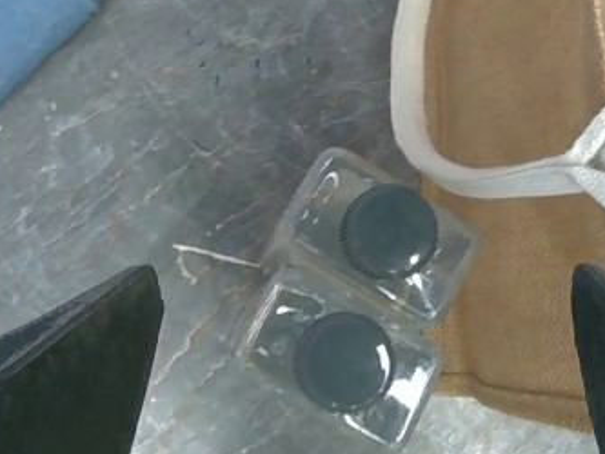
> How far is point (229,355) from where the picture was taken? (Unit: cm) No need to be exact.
About 42 centimeters.
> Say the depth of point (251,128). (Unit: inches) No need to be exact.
About 17 inches.
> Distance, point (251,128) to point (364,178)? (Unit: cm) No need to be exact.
About 18 centimeters.
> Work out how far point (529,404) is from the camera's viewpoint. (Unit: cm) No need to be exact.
About 31 centimeters.
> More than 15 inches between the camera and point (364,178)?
No.
